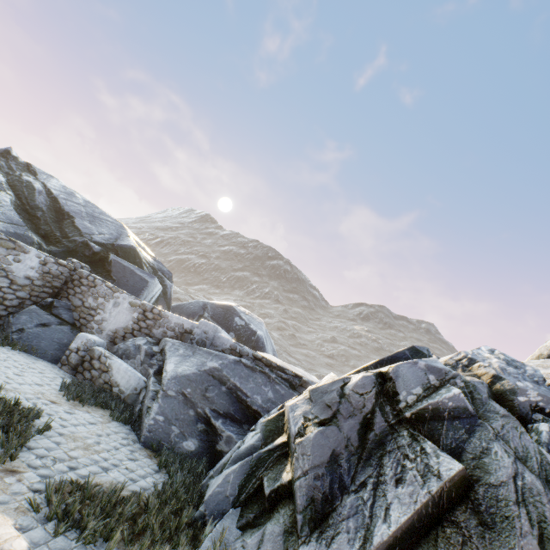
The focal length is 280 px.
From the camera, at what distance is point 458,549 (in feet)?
10.0

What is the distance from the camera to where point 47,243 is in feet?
42.5

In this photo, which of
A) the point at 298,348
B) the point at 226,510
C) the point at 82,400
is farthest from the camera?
the point at 298,348

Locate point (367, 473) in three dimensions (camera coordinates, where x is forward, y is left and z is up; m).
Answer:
(3.93, -1.32, -2.84)

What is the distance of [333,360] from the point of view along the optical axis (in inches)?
2109

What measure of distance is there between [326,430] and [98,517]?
11.1 feet

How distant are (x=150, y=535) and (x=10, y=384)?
504cm

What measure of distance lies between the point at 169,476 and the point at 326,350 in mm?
54751

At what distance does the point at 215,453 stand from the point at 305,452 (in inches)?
138

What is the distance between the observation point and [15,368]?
7.26 meters

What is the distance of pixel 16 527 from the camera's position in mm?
3227

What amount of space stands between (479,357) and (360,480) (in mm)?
3659

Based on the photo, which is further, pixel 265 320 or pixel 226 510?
pixel 265 320

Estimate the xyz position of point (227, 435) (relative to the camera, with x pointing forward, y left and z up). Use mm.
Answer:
(6742, 1169, -3929)

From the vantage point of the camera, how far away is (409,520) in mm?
3178

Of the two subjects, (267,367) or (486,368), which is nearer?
(486,368)

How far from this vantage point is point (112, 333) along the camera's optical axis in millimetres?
9812

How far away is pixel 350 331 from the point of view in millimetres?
78562

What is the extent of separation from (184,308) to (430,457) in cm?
1868

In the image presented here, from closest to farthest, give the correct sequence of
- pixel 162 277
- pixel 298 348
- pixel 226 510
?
pixel 226 510 → pixel 162 277 → pixel 298 348

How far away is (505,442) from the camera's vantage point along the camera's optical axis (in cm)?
378

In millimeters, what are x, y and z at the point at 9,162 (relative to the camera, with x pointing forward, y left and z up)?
(15469, 14913, 6308)
